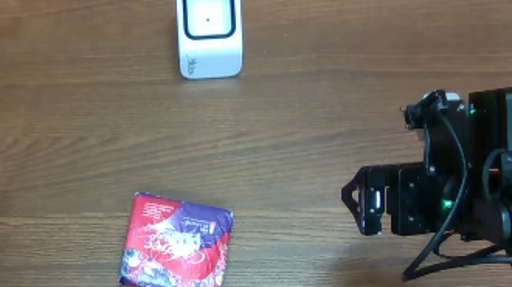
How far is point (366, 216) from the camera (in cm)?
67.3
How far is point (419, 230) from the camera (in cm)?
66.9
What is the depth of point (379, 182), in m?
0.673
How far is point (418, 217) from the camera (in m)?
0.667
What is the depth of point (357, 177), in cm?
68.5
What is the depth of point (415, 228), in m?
0.667
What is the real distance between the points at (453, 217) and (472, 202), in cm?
3.1
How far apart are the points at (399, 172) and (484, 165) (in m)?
0.082
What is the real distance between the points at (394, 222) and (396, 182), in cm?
3.8
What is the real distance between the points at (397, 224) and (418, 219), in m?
0.022
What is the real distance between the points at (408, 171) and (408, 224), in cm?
4.9
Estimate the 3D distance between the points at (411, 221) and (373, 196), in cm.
4.2
